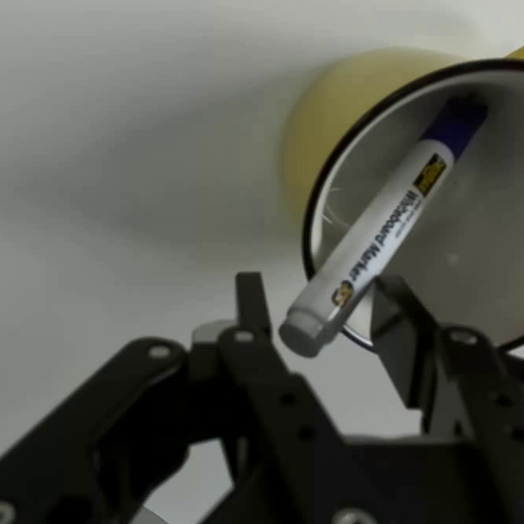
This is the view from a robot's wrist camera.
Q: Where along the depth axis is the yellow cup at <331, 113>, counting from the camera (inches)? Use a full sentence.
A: From where the picture was taken, the yellow cup at <331, 113> is about 8.1 in away.
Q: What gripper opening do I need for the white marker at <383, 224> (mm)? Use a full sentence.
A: The white marker at <383, 224> has a width of 14 mm.
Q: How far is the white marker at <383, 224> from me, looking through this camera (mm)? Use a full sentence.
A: The z-distance from the camera to the white marker at <383, 224> is 166 mm.
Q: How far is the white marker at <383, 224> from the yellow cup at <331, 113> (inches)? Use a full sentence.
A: The estimated distance from the yellow cup at <331, 113> to the white marker at <383, 224> is 2.3 in.
